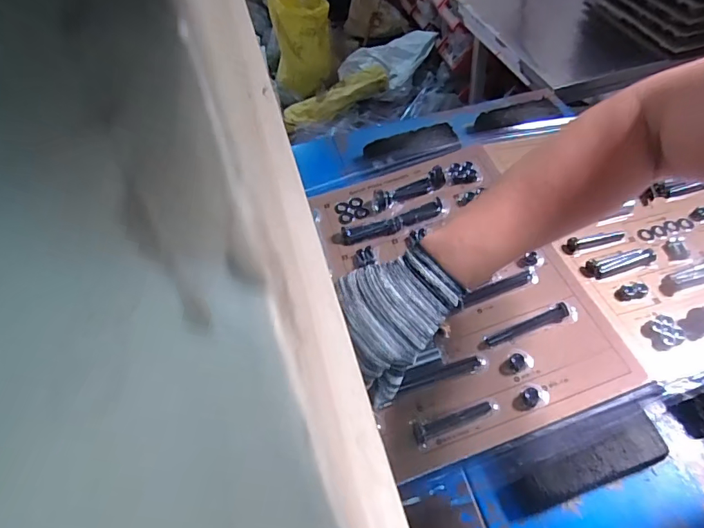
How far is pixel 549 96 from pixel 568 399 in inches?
21.71

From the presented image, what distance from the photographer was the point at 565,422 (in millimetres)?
405

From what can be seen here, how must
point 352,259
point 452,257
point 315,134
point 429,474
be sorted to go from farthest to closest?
1. point 315,134
2. point 352,259
3. point 429,474
4. point 452,257

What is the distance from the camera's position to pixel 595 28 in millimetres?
1275

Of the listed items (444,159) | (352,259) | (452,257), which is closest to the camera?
(452,257)

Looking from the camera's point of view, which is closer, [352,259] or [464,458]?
[464,458]

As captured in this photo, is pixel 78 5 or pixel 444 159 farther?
pixel 444 159

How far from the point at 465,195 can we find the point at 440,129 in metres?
0.171

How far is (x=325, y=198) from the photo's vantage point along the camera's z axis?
2.068 ft

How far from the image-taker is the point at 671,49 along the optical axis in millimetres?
1080

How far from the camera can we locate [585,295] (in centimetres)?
48.0

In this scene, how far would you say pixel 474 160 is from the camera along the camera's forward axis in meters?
0.621

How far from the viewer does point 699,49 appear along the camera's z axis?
1.065 metres

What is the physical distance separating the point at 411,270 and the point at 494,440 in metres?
0.185

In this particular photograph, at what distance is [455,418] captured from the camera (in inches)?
16.46

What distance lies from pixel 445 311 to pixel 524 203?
10.8 cm

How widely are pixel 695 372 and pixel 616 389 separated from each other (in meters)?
0.082

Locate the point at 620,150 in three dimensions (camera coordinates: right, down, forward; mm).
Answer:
(200, -85, 317)

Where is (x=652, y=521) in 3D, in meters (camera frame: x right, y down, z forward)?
(0.266, 0.228, 0.374)

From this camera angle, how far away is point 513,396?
0.428m

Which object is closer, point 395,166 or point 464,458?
point 464,458

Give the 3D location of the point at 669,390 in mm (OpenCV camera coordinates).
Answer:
(304, 121, 403)

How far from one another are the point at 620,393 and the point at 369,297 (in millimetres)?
267
